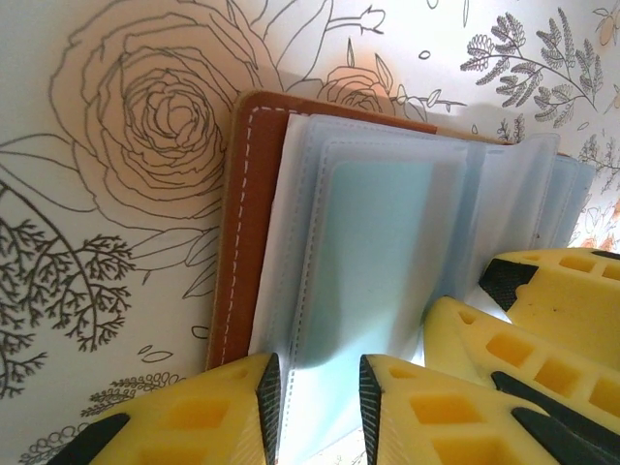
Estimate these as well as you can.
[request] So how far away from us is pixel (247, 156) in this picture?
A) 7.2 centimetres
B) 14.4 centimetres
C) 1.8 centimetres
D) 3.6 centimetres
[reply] A
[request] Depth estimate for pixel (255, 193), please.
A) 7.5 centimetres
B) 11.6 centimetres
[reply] A
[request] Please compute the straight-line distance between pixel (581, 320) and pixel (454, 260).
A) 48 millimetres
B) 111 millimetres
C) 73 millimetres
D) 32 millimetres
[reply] A
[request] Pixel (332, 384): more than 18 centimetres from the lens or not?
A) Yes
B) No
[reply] B
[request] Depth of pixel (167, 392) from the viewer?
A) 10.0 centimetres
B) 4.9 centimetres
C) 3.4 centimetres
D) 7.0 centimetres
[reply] D
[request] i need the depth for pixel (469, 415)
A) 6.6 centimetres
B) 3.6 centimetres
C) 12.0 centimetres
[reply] A
